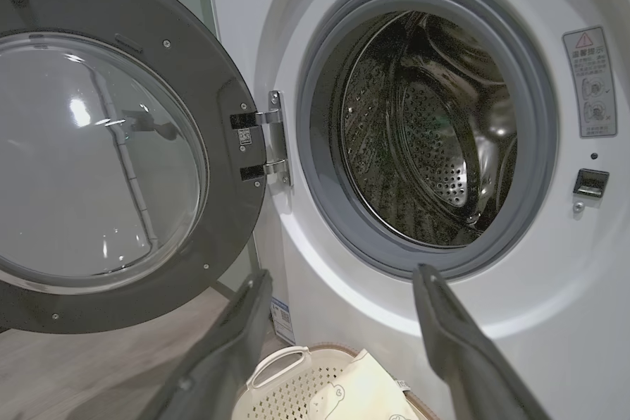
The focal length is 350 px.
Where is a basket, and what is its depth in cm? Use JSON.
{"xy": [271, 404], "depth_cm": 55.0}
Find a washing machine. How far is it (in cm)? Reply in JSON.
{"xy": [74, 171], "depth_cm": 39.9}
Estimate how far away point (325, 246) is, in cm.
56.2
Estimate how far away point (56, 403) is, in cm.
70.3
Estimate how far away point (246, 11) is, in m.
0.446
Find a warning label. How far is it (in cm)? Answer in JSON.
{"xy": [585, 42], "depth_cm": 25.0}
